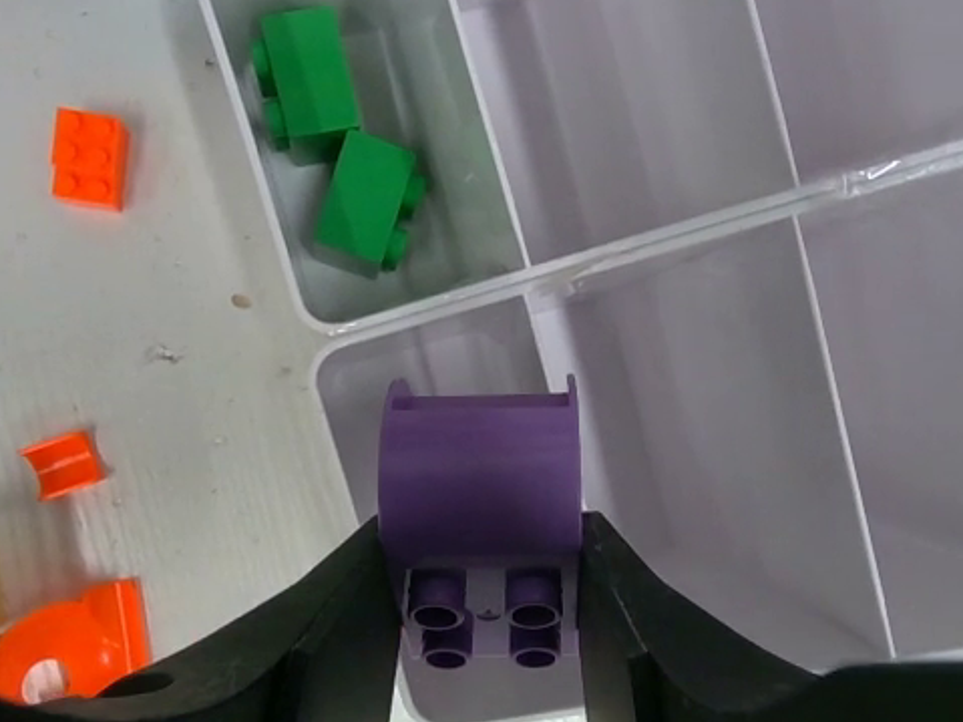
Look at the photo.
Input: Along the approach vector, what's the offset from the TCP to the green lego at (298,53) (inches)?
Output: about 5 in
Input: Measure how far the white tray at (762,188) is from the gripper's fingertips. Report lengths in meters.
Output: about 0.09 m
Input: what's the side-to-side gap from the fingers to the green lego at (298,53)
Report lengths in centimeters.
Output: 5 cm to the left
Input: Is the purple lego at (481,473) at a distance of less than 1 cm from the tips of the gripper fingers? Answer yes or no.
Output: no
